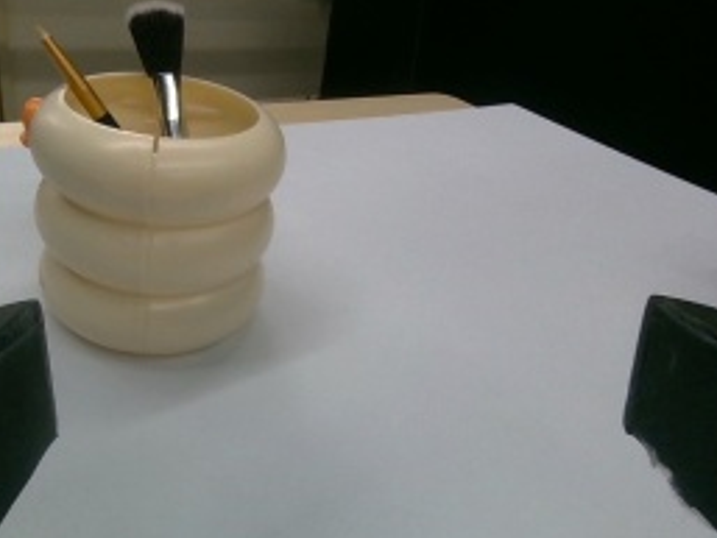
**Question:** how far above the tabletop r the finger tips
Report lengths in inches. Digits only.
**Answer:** 4.5

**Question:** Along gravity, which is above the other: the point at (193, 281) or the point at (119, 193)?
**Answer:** point at (119, 193)

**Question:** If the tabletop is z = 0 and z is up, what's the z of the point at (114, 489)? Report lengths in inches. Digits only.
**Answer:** 0.0

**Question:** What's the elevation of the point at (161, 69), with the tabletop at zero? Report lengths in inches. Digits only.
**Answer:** 4.1

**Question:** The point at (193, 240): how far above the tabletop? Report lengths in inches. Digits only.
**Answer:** 2.4

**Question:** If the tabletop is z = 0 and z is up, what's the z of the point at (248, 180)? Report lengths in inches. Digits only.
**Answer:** 3.3

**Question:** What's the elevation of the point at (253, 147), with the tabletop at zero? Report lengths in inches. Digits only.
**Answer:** 3.7

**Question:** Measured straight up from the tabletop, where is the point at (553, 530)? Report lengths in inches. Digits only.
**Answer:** 0.0

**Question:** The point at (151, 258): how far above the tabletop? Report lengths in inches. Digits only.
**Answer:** 2.2

